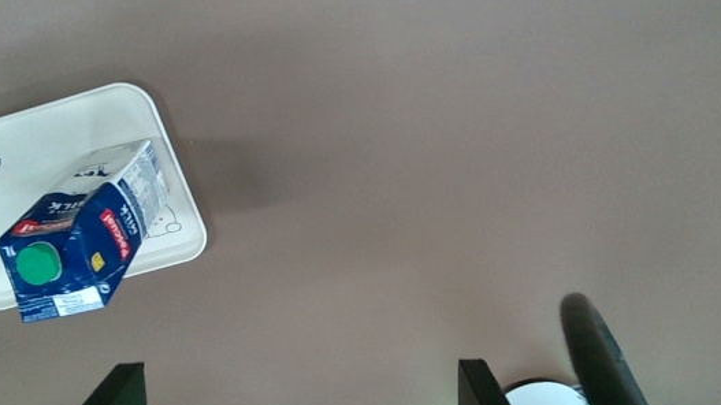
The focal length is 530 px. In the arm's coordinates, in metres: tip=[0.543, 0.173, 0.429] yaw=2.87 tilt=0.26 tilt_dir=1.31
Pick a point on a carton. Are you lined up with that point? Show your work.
Carton: pixel (74, 242)
Going straight down, the gripper lands at: (321, 84)
Gap right in the picture: about -0.190 m
Gap up in the picture: about -0.080 m
Picture right, in the arm's axes = (cos(yaw), sin(yaw)) = (cos(2.87), sin(2.87)) = (-0.963, 0.268)
Picture up, in the arm's axes = (-sin(yaw), cos(yaw)) = (-0.268, -0.963)
Move = gap right * picture right + gap up * picture up = -0.190 * (-0.963, 0.268) + (-0.080) * (-0.268, -0.963) = (0.204, 0.026) m
Goal = tip + move = (0.543, 0.173) + (0.204, 0.026) = (0.747, 0.199) m
Length of the move = sqrt(0.204^2 + 0.026^2) = 0.206 m
Lined up (within 0.02 m)? 0.206 >= 0.02, so no
